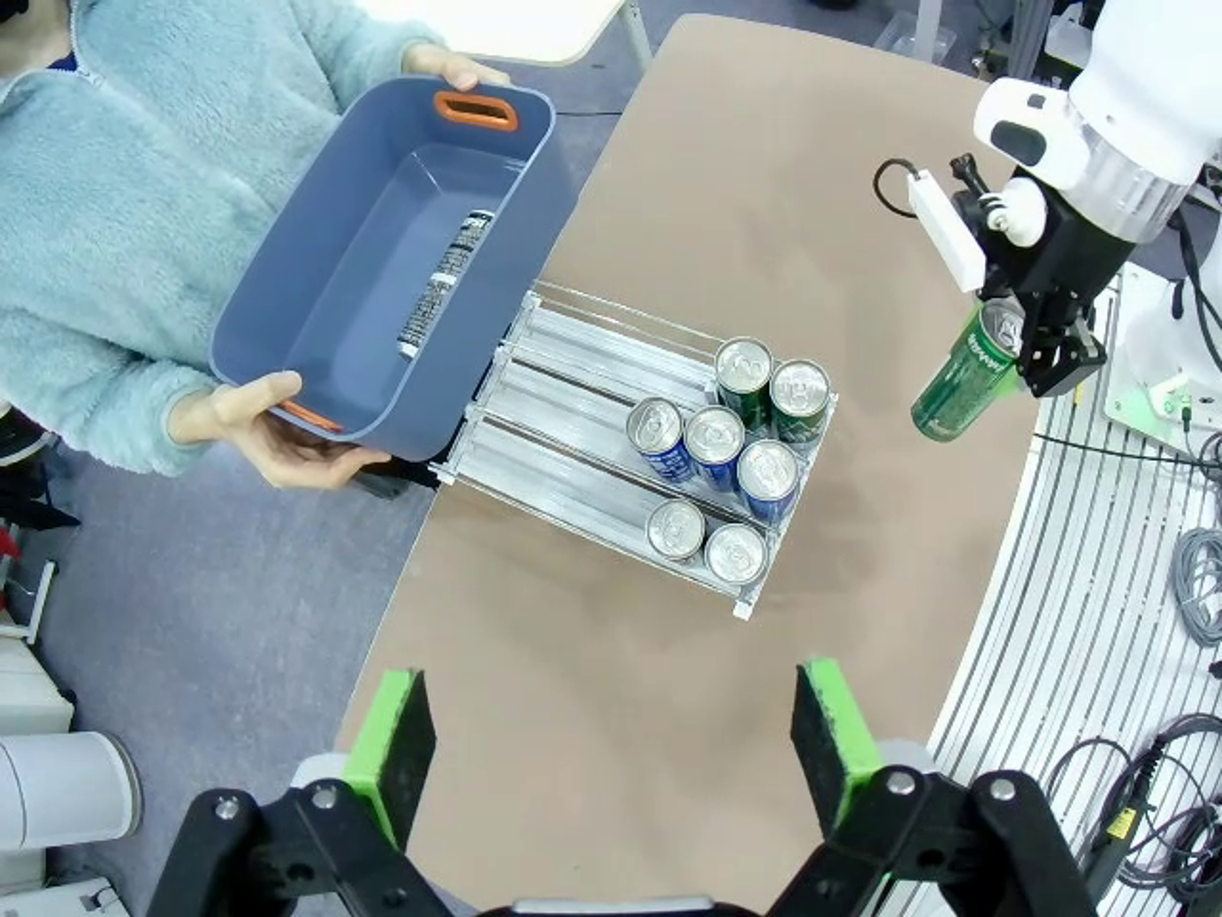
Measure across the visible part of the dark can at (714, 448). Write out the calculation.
Real size ≈ 4.4 cm
Edge pixels: (688, 448), (741, 448)
Apparent size = 741 - 688 = 53 px
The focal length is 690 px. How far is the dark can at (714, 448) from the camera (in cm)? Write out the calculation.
Distance = focal length * real size / apparent size = 690 * 4.4 / 53 = 57.3 cm
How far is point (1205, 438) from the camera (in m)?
0.678
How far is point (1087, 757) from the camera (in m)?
0.650
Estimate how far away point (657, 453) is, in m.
0.584
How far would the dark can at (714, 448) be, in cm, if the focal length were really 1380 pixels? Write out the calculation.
Distance = focal length * real size / apparent size = 1380 * 4.4 / 53 = 114.6 cm
